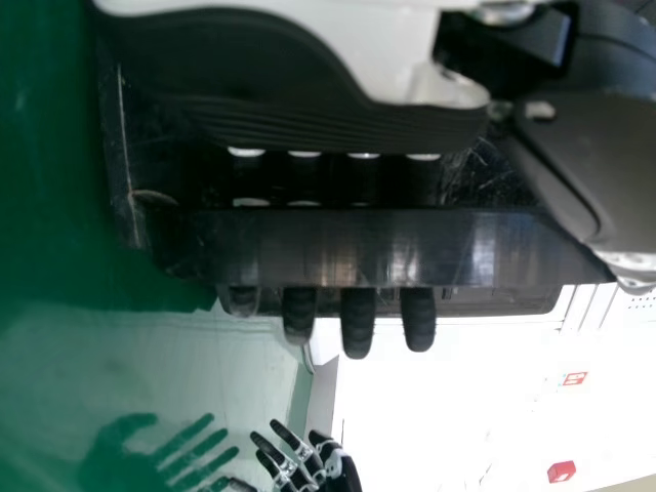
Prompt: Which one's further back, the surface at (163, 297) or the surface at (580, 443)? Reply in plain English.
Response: As for the surface at (163, 297) and the surface at (580, 443), the farther away is the surface at (580, 443).

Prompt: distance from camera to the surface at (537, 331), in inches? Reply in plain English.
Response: The surface at (537, 331) sits 33.1 inches from the camera.

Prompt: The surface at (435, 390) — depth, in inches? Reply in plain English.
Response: From the viewpoint of this photo, the surface at (435, 390) is 38.7 inches away.

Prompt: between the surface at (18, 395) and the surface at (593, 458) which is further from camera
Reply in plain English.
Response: Comparing the surface at (18, 395) with the surface at (593, 458), the object at greater depth is the surface at (593, 458).

